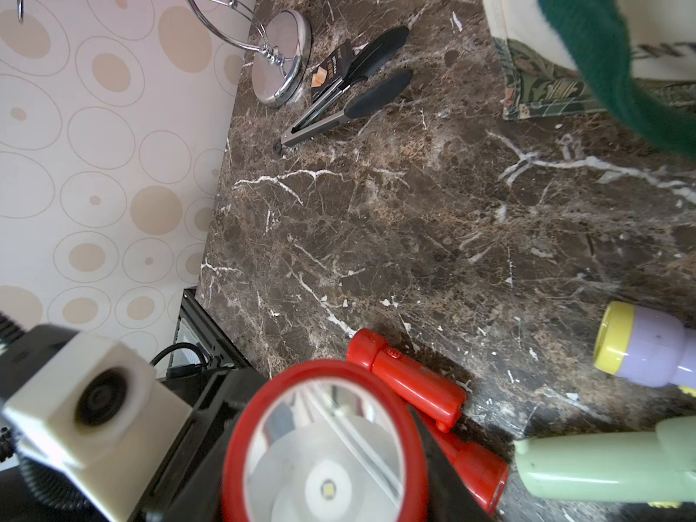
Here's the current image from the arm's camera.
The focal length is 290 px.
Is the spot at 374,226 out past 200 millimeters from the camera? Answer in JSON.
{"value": true}
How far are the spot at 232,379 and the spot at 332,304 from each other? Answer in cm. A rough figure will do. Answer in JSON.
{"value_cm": 25}
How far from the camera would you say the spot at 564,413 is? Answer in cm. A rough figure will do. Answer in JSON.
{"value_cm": 25}
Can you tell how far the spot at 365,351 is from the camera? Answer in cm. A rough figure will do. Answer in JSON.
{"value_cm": 32}
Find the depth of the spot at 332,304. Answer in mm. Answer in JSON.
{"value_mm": 407}
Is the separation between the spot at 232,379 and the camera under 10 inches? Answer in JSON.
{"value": true}
